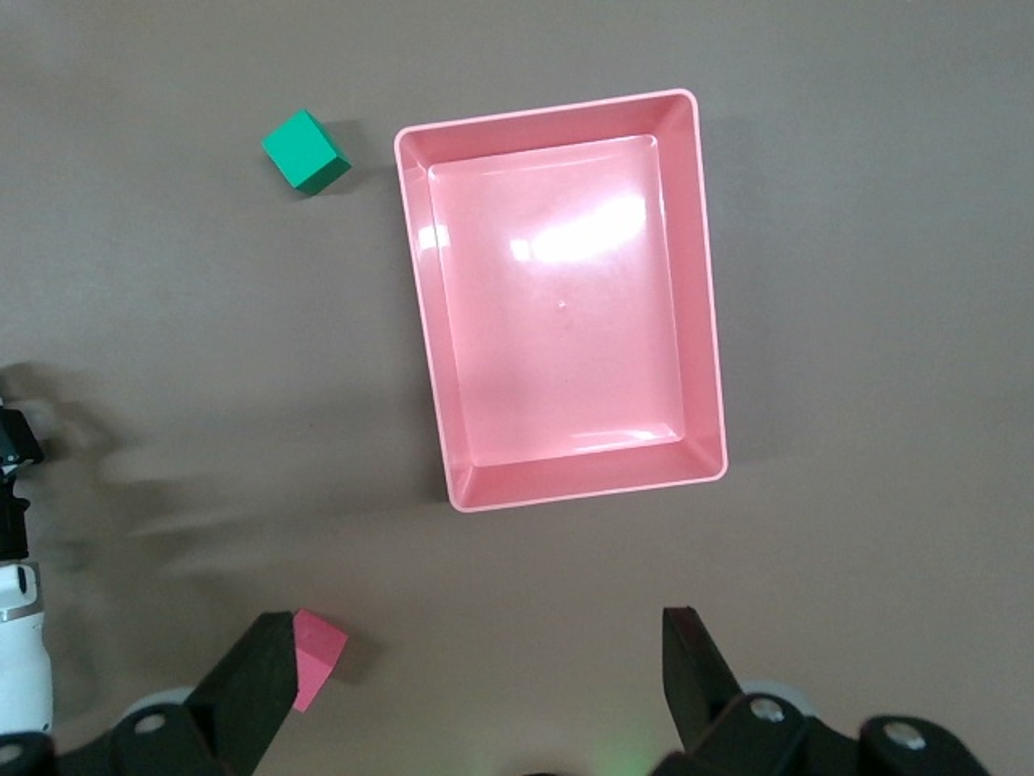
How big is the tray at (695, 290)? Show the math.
Real span ≈ 32.1 cm
Edges: (543, 110), (598, 495)
Span in pixels = √((598 − 543)² + (495 − 110)²) = 389 px
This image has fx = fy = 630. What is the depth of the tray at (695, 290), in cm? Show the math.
Depth = focal length × real span ÷ span in pixels = 630 × 32.1 ÷ 389 = 52.0 cm
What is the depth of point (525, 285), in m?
0.603
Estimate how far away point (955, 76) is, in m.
0.569
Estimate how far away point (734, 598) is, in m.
0.657
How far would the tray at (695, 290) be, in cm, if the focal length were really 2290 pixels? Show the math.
Depth = focal length × real span ÷ span in pixels = 2290 × 32.1 ÷ 389 = 189.0 cm
